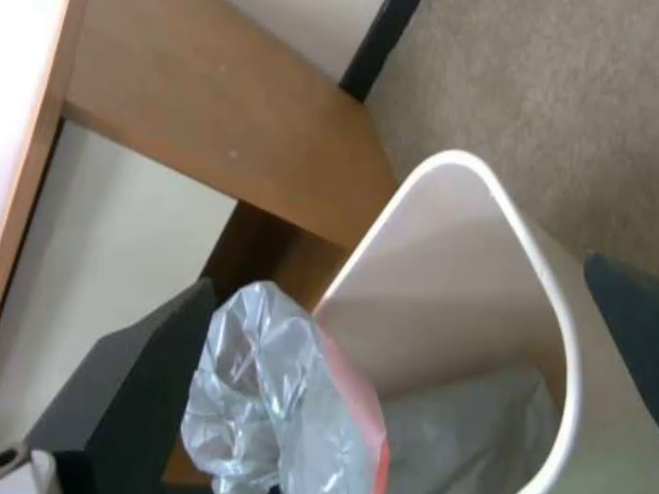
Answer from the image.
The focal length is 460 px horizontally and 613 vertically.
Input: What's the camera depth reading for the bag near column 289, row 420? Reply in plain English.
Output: Around 285 millimetres.
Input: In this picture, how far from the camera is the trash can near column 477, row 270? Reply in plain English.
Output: The depth is 317 millimetres.
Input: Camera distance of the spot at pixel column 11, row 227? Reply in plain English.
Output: 376 millimetres, roughly.
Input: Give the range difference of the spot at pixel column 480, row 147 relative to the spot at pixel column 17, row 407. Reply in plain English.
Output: About 86 millimetres further away.
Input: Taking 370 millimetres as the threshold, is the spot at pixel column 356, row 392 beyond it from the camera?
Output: Nope.
